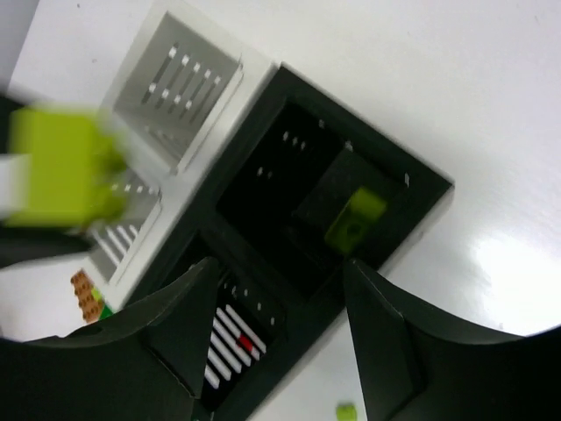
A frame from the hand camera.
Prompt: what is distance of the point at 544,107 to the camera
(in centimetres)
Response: Maybe 24.1 centimetres.

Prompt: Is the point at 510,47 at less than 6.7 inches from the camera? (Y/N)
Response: N

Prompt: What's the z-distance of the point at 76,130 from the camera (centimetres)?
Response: 9.7 centimetres, roughly.

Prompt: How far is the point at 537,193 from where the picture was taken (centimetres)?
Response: About 24.1 centimetres from the camera.

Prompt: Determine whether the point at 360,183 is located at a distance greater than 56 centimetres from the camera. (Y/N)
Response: N

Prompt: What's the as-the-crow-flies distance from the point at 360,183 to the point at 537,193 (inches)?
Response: Just about 4.9 inches.

